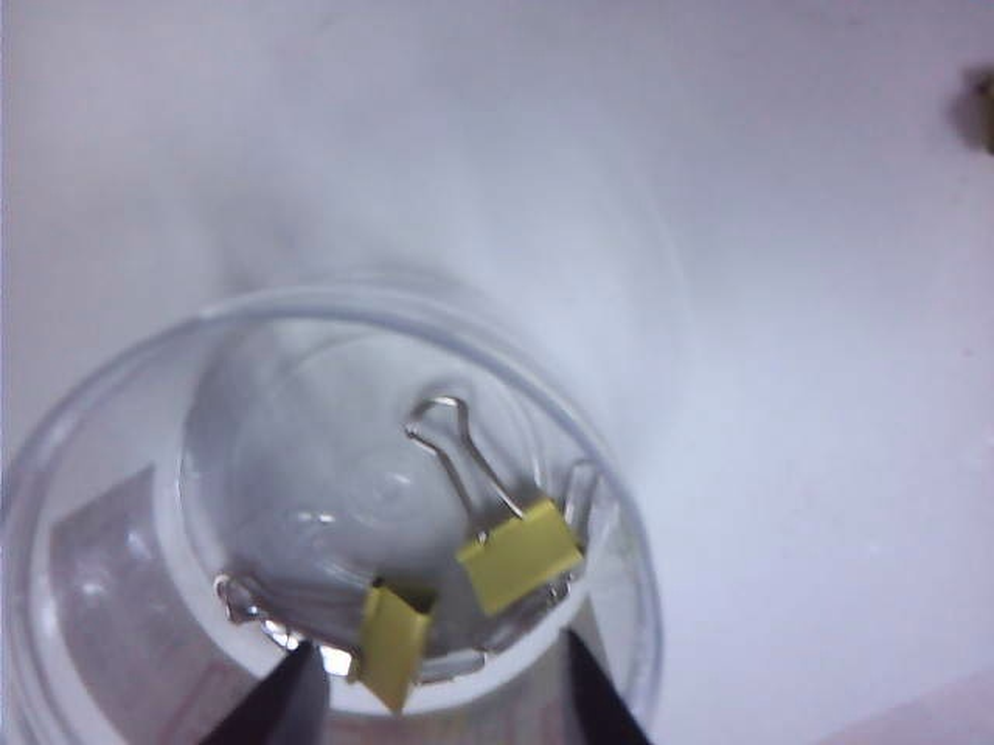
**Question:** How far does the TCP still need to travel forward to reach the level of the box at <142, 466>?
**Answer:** 0.062 meters

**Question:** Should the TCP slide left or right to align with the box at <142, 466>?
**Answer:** left

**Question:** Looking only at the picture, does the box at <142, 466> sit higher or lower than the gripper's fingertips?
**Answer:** higher

